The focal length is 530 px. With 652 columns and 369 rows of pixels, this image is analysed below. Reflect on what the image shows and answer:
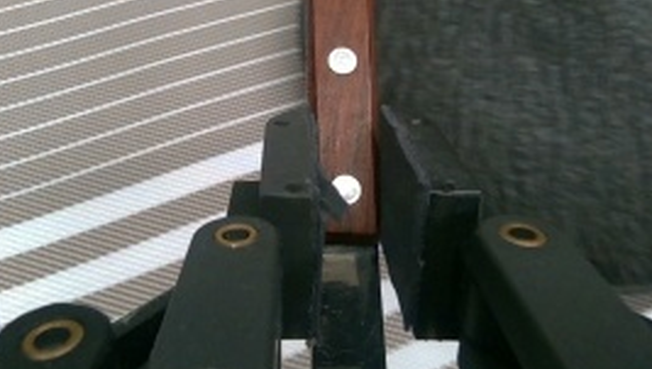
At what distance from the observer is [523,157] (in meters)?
0.211

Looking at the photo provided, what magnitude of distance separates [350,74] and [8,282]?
150mm

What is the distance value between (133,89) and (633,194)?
20.1cm

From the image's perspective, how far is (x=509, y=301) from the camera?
0.065 meters

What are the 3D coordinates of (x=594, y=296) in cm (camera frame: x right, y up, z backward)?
(3.0, -1.3, -6.3)

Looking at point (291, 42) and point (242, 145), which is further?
point (291, 42)

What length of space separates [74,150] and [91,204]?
24mm

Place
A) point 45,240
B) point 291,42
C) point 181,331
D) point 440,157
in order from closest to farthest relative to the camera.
point 181,331
point 440,157
point 45,240
point 291,42

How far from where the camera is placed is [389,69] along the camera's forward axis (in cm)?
21.7

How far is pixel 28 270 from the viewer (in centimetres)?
18.3

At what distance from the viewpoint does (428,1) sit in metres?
0.235

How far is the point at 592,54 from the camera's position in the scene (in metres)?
0.235

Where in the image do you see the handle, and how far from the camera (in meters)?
(338,10), 0.106 meters

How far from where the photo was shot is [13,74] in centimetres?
21.1

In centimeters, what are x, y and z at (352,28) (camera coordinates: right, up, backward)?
(0.5, 3.1, -10.5)

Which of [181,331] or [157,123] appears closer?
[181,331]

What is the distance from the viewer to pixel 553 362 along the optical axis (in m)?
0.056

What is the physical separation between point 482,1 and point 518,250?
0.647ft
